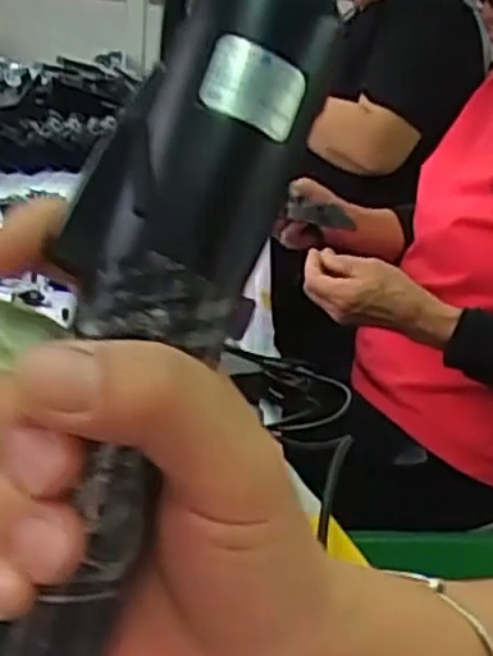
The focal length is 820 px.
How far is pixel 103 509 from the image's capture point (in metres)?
0.180

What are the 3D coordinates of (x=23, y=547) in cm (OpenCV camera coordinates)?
(-4.6, 4.6, 16.8)

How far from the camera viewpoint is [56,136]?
1396mm

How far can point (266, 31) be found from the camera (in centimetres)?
19.9

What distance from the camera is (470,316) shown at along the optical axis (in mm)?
757

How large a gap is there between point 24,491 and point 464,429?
77.0cm

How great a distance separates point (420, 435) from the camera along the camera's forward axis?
2.880 feet

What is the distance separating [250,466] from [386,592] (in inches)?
3.62

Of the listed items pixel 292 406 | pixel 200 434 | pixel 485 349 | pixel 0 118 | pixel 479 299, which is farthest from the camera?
pixel 0 118

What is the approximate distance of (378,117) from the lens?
1301 mm

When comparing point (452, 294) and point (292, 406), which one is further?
point (452, 294)

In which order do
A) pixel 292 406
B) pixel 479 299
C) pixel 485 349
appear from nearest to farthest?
pixel 292 406, pixel 485 349, pixel 479 299

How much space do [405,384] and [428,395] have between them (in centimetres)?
2.8

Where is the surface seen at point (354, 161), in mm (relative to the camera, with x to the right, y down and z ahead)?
(184, -284, 1407)

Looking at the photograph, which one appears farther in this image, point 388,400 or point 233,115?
point 388,400

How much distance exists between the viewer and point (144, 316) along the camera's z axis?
0.585ft

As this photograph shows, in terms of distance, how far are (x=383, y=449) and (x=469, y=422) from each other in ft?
0.328

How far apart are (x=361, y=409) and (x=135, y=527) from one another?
0.728 m

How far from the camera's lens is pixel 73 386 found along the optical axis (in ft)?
0.532

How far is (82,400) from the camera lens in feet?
0.532

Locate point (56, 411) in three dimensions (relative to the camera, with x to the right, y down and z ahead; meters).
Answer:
(-0.038, 0.017, 0.162)

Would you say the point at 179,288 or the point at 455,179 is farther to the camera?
the point at 455,179

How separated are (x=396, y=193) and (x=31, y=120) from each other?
2.095 ft
